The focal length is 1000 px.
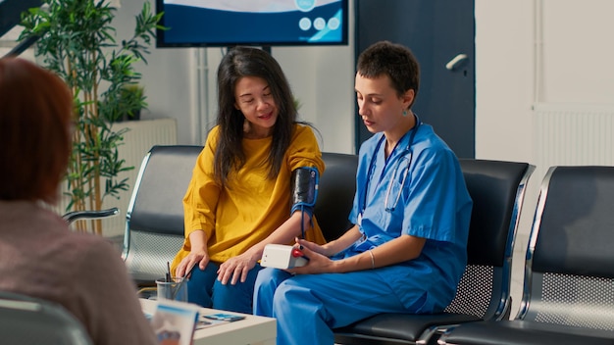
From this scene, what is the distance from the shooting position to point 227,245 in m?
3.32

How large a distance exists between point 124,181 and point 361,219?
3250 mm

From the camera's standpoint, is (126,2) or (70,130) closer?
(70,130)

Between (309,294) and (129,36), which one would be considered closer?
(309,294)

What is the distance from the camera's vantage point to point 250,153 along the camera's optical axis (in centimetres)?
338

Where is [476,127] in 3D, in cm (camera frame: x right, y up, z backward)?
(100, 27, -593)

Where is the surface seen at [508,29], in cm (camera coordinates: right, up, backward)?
(116, 82, -573)

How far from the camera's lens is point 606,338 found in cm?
254

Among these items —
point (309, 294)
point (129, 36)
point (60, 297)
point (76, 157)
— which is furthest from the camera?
point (129, 36)

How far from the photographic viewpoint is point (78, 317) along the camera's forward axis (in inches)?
55.3

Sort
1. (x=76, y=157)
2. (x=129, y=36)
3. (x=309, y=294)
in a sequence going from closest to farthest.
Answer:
(x=309, y=294) < (x=76, y=157) < (x=129, y=36)

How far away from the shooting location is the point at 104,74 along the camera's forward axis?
531 centimetres

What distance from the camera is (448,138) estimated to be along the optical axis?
625 centimetres

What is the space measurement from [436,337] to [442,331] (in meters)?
0.02

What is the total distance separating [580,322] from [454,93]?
11.4 feet

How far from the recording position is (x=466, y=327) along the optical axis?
2.66 metres

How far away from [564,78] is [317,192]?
278cm

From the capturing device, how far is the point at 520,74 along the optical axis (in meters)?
5.70

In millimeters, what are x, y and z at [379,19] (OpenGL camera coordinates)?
(468, 996, -6480)

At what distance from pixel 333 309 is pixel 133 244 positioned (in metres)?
1.19

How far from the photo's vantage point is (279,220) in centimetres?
331

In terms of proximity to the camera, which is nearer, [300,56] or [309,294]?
[309,294]

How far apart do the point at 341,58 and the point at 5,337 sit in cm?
533
